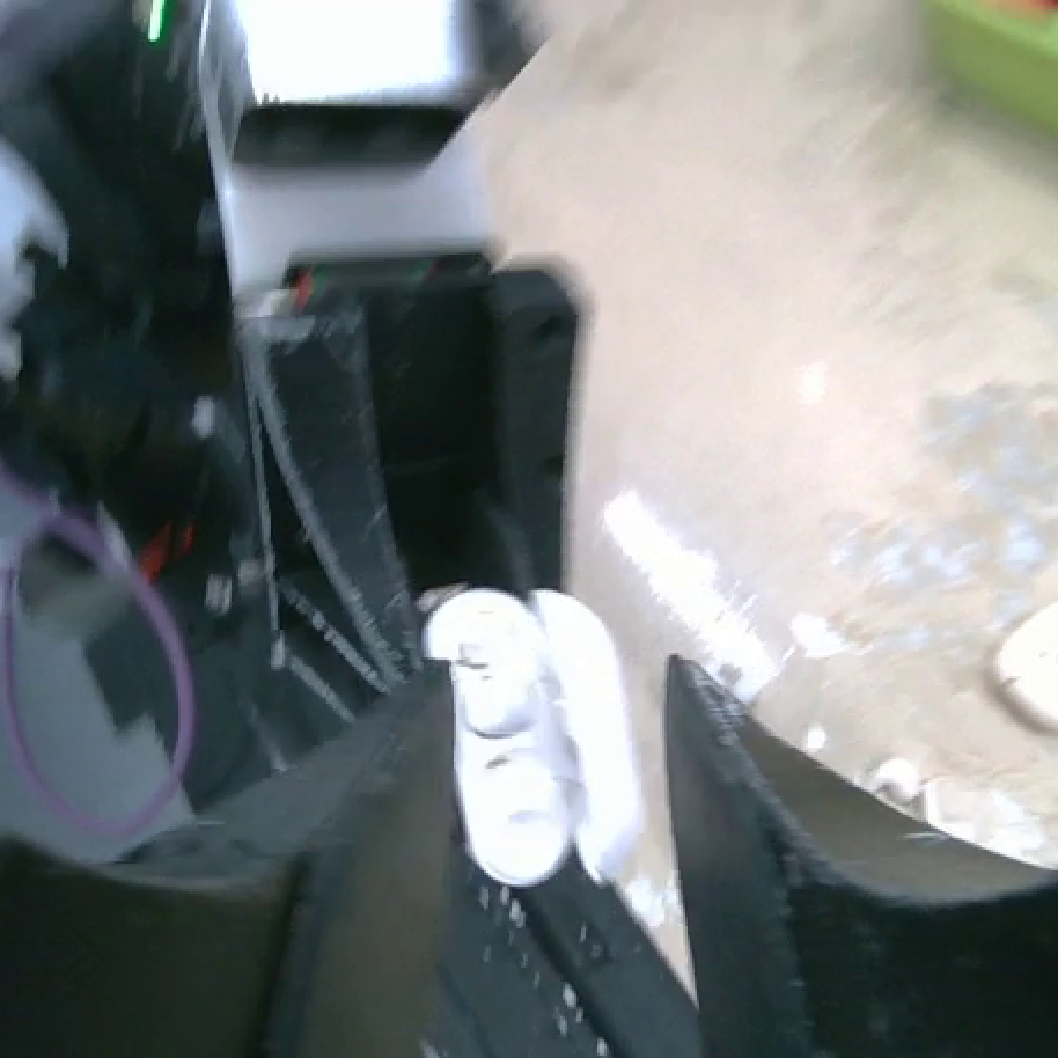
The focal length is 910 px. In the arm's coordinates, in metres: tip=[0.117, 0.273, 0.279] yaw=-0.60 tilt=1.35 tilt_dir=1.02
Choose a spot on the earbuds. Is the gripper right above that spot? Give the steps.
Earbuds: at (501, 776)
Going straight down, the gripper lands at: (612, 761)
Gap right in the picture ≈ -0.025 m
Gap up in the picture ≈ -0.002 m
Picture right, in the arm's axes = (cos(yaw), sin(yaw)) = (cos(-0.60), sin(-0.60)) = (0.825, -0.565)
Picture up, in the arm's axes = (-sin(yaw), cos(yaw)) = (0.565, 0.825)
Move = gap right * picture right + gap up * picture up = -0.025 * (0.825, -0.565) + (-0.002) * (0.565, 0.825) = (-0.022, 0.012) m
Target = tip + move = (0.117, 0.273) + (-0.022, 0.012) = (0.095, 0.285) m
Length of the move = sqrt((-0.022)^2 + 0.012^2) = 0.025 m
Lined up (within 0.02 m)? 0.025 >= 0.02, so no
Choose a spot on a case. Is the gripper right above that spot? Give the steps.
Case: at (545, 741)
Going straight down, the gripper lands at: (612, 761)
Gap right in the picture ≈ -0.016 m
Gap up in the picture ≈ 0.006 m
Picture right, in the arm's axes = (cos(yaw), sin(yaw)) = (cos(-0.60), sin(-0.60)) = (0.825, -0.565)
Picture up, in the arm's axes = (-sin(yaw), cos(yaw)) = (0.565, 0.825)
Move = gap right * picture right + gap up * picture up = -0.016 * (0.825, -0.565) + 0.006 * (0.565, 0.825) = (-0.010, 0.014) m
Target = tip + move = (0.117, 0.273) + (-0.010, 0.014) = (0.107, 0.287) m
Length of the move = sqrt((-0.010)^2 + 0.014^2) = 0.017 m
Lined up (within 0.02 m)? 0.017 < 0.02, so yes
